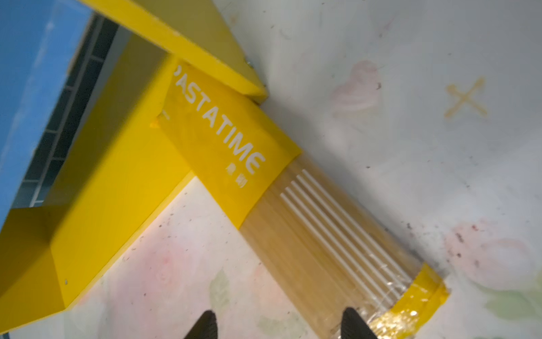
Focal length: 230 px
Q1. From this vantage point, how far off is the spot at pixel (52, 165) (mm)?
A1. approx. 475 millimeters

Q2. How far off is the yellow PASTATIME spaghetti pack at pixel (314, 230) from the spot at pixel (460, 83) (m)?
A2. approx. 0.127 meters

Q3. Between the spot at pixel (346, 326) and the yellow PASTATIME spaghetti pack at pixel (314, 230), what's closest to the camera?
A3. the spot at pixel (346, 326)

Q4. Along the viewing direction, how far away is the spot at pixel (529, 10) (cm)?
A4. approx. 13.4 centimeters

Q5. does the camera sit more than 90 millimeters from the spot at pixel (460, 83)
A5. yes

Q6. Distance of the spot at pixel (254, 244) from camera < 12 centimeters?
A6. no

